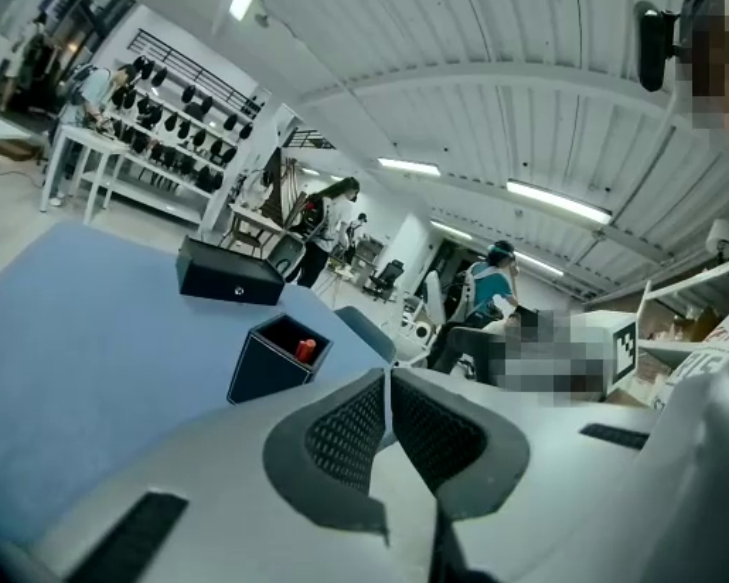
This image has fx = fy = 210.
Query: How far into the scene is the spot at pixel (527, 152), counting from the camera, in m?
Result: 1.65 meters
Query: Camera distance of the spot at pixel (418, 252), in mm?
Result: 4267 millimeters
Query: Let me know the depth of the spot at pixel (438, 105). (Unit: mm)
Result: 1759 millimeters
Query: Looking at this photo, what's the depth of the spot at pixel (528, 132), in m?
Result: 1.40 meters
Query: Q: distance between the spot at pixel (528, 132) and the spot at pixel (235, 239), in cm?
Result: 350 centimeters
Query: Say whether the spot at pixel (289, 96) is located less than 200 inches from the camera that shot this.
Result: yes
